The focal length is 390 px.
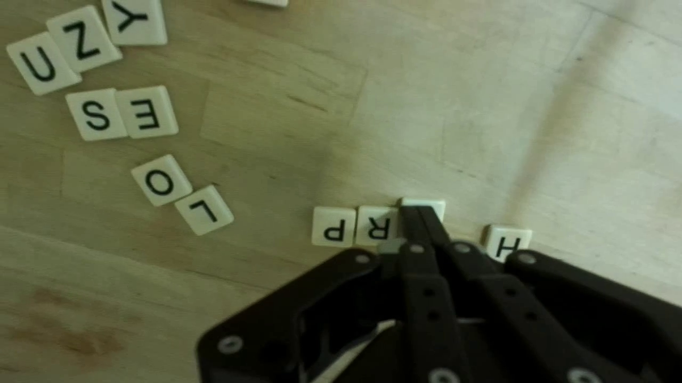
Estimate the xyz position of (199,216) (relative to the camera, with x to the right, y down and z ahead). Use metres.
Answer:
(-0.063, 0.010, 0.171)

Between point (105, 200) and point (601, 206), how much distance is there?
220 millimetres

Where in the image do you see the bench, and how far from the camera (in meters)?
(319, 155), 0.164 meters

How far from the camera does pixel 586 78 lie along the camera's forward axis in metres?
0.151

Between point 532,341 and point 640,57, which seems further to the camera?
point 640,57

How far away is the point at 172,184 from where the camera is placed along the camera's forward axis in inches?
6.46

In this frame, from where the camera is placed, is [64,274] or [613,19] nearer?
[613,19]

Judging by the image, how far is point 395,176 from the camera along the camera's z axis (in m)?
0.168

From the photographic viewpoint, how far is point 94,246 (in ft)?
0.596

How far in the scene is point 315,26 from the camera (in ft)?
0.467

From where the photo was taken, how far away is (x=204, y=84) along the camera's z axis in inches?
5.93

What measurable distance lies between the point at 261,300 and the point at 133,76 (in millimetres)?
106

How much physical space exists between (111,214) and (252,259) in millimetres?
65

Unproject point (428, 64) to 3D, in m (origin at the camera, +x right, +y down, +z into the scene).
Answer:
(0.032, -0.049, 0.148)

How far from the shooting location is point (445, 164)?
0.544ft

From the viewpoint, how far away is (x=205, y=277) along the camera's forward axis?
19.0 cm

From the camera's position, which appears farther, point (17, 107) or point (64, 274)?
point (64, 274)

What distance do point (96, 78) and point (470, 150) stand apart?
0.150 m
